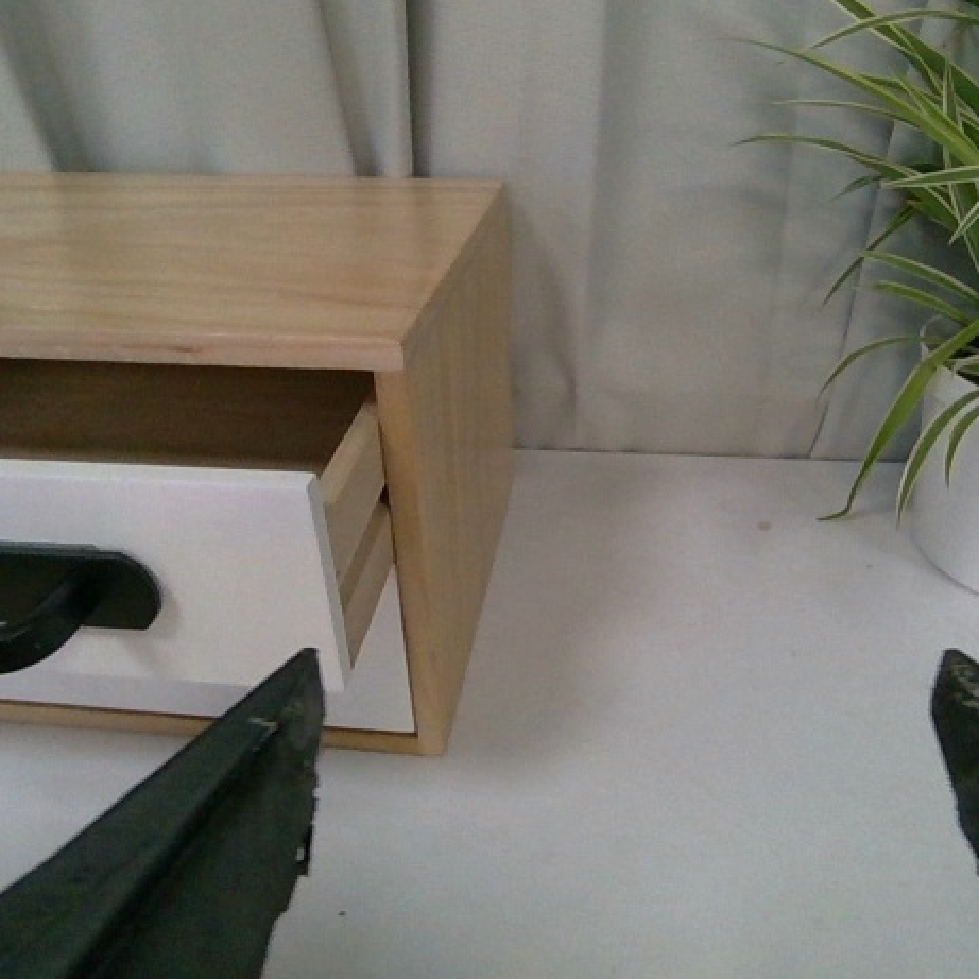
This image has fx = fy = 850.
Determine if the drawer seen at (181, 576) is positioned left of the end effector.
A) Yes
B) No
A
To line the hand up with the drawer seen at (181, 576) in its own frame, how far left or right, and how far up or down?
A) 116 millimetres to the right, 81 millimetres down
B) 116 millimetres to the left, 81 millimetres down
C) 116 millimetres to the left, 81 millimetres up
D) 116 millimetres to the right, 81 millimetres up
B
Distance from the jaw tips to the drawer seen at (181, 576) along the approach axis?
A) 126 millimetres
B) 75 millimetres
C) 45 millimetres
A
